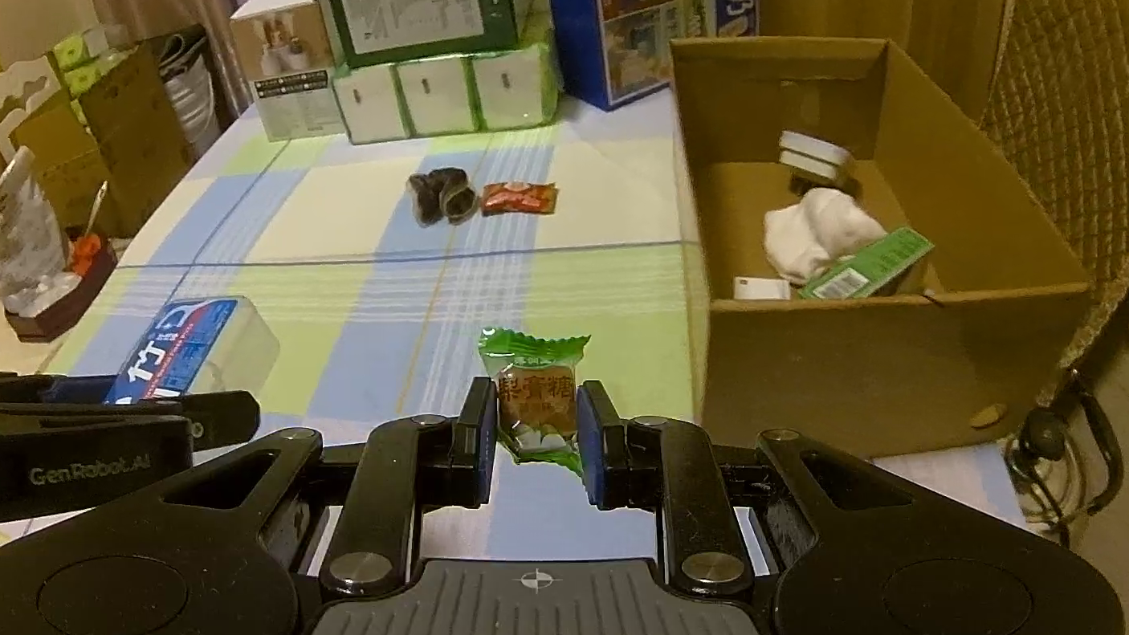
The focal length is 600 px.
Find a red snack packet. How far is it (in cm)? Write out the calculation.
Position in the image: (512, 197)
Endpoints: (481, 199), (555, 197)
Size in the image = √((555 - 481)² + (199 - 197)²) = 74 px
Real size ≈ 6.9 cm
Distance from the camera = focal length × real size / size in the image = 600 × 6.9 / 74 = 55.9 cm
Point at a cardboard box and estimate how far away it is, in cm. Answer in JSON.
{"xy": [882, 374], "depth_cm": 25.2}
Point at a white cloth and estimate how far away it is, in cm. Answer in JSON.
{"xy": [825, 229], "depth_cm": 40.0}
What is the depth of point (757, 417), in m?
0.283
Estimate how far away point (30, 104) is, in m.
1.162
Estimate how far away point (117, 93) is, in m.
1.154
